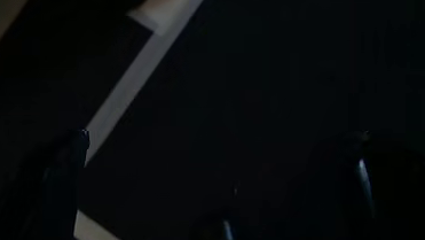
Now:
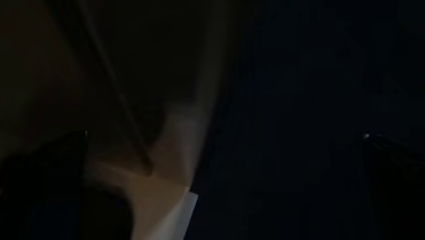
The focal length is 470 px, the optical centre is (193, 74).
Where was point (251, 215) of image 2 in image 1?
[266, 3]
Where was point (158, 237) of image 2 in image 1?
[172, 3]
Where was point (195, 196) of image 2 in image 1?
out of view
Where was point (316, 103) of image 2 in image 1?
out of view
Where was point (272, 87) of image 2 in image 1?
out of view
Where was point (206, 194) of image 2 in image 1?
out of view
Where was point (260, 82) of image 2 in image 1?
out of view
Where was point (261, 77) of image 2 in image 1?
out of view
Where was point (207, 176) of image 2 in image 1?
out of view
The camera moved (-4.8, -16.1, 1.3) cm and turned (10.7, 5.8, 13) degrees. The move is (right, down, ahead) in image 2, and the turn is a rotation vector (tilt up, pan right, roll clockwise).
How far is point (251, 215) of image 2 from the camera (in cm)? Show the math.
Match in image 1: (266, 3)
Lens distortion: small
Without the rotation = (266, 3) rotated by (-10.7, -5.8, -13) degrees = (210, 82)
Shift in y = 82 - 215 = -133 px
Pixels from centre = 82 - 74 = 8 px
Depth = (focal length · move down - pixels from centre · move ahead) / shift = (470 · (-16.1) - 8 · 1.3) / (-133) = (-7567 - 10.4) / (-133) = -7577.4 / (-133) = 57.0 cm
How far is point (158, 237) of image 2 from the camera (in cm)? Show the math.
Match in image 1: (172, 3)
Lens distortion: small
Without the rotation = (172, 3) rotated by (-10.7, -5.8, -13) degrees = (119, 102)
Shift in y = 102 - 237 = -135 px
Pixels from centre = 102 - 74 = 28 px
Depth = (focal length · move down - pixels from centre · move ahead) / shift = (470 · (-16.1) - 28 · 1.3) / (-135) = (-7567 - 36.4) / (-135) = -7603.4 / (-135) = 56.3 cm
